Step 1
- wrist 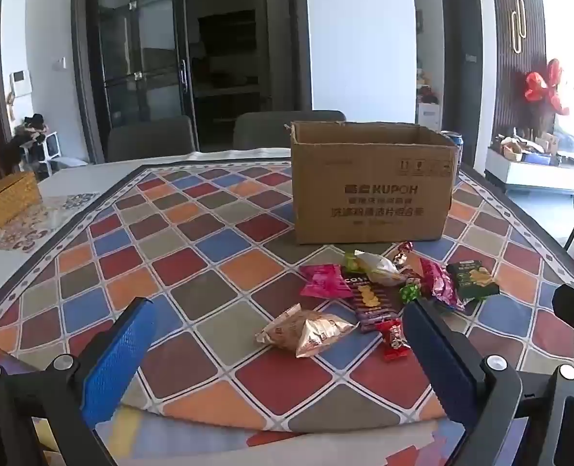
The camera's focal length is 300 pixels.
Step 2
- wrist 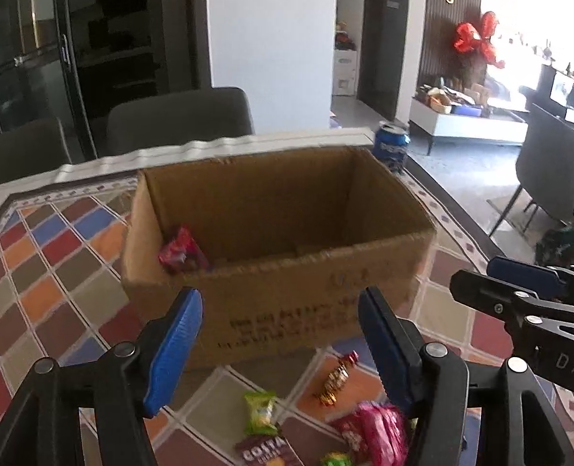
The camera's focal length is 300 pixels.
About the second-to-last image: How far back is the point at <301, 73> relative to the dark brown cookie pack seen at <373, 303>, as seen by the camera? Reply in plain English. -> The gap is 110.1 centimetres.
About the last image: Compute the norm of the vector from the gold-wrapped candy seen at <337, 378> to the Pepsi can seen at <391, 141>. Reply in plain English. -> About 37.3 centimetres.
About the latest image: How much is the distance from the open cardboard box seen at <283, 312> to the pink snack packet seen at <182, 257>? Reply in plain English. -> Around 13.8 centimetres.
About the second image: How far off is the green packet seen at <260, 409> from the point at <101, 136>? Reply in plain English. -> I get 301.7 centimetres.
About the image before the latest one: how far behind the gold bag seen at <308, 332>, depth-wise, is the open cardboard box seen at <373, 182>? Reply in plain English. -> The open cardboard box seen at <373, 182> is farther by 12.5 centimetres.
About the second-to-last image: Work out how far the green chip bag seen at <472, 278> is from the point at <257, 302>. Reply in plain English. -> My estimate is 25.6 centimetres.
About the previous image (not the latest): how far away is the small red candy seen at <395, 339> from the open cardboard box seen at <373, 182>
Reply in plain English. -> About 20.4 centimetres, straight-line.
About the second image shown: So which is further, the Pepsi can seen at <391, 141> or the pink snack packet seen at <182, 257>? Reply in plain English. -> That would be the Pepsi can.
